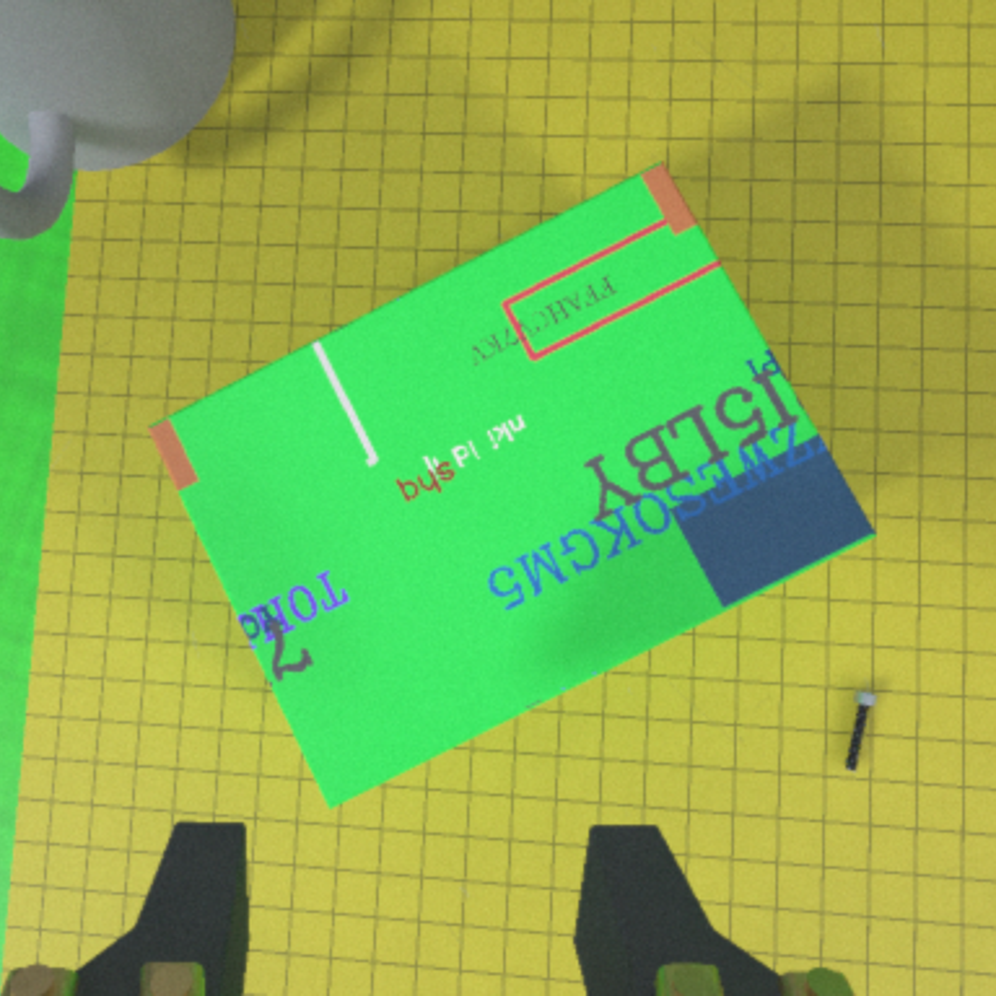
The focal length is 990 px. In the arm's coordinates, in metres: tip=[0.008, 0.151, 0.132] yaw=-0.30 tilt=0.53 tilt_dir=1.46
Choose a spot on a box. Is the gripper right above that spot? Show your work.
Box: pixel (504, 483)
Going straight down, the gripper lands at: (433, 768)
Error right in the image ≈ 0.015 m
Error up in the image ≈ 0.062 m
Image right, in the arm's axes = (cos(yaw), sin(yaw)) = (cos(-0.30), sin(-0.30)) = (0.955, -0.296)
Image up, in the arm's axes = (-sin(yaw), cos(yaw)) = (0.296, 0.955)
Move = error right * image right + error up * image up = 0.015 * (0.955, -0.296) + 0.062 * (0.296, 0.955) = (0.033, 0.055) m
Target = tip + move = (0.008, 0.151) + (0.033, 0.055) = (0.041, 0.206) m
Distance to move = sqrt(0.033^2 + 0.055^2) = 0.064 m
Lined up (within 0.02 m)? 0.064 >= 0.02, so no
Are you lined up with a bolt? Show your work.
Bolt: pixel (859, 727)
Going straight down, the gripper lands at: (433, 768)
Error right in the image ≈ 0.097 m
Error up in the image ≈ 0.012 m
Image right, in the arm's axes = (cos(yaw), sin(yaw)) = (cos(-0.30), sin(-0.30)) = (0.955, -0.296)
Image up, in the arm's axes = (-sin(yaw), cos(yaw)) = (0.296, 0.955)
Move = error right * image right + error up * image up = 0.097 * (0.955, -0.296) + 0.012 * (0.296, 0.955) = (0.096, -0.017) m
Target = tip + move = (0.008, 0.151) + (0.096, -0.017) = (0.104, 0.134) m
Distance to move = sqrt(0.096^2 + (-0.017)^2) = 0.097 m
Lined up (within 0.02 m)? 0.097 >= 0.02, so no
